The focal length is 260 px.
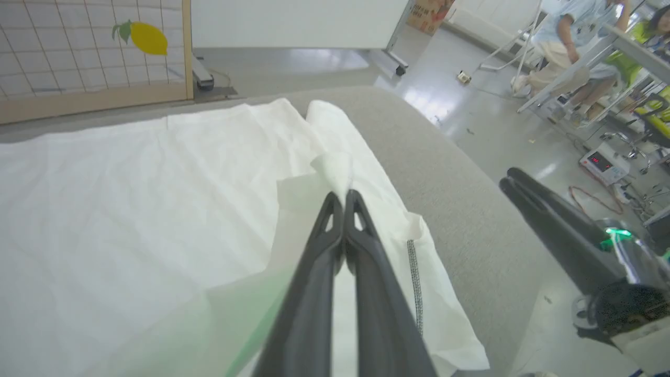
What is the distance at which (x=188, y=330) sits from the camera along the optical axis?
18.2 centimetres

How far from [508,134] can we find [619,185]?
37.70 inches

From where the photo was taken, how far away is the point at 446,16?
2511 millimetres

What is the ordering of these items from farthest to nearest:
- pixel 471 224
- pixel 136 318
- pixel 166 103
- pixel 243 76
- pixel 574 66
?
pixel 574 66
pixel 243 76
pixel 166 103
pixel 471 224
pixel 136 318

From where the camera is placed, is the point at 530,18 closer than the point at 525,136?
No

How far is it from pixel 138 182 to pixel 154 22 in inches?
24.15

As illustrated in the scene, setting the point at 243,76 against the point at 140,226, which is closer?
the point at 140,226

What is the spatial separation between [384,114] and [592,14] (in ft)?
7.084

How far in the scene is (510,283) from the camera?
1.059 feet

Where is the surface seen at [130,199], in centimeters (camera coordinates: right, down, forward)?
(-18.2, 1.7, 22.6)

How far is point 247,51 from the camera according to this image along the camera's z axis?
1159 mm

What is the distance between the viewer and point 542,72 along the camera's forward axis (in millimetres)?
1911

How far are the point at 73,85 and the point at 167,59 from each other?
233 millimetres

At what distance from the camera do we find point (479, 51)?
2.585 metres

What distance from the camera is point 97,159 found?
0.789ft

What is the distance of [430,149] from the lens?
47.8 centimetres

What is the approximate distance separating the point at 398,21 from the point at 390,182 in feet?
4.771

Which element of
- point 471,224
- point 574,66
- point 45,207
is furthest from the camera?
point 574,66

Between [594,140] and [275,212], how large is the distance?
2906 millimetres

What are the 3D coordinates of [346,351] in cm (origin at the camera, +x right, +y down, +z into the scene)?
(1.1, 14.0, 20.6)

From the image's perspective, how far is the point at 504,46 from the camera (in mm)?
2404

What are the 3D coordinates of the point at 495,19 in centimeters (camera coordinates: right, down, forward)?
(158.6, -156.9, 242.9)

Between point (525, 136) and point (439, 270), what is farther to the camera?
point (525, 136)
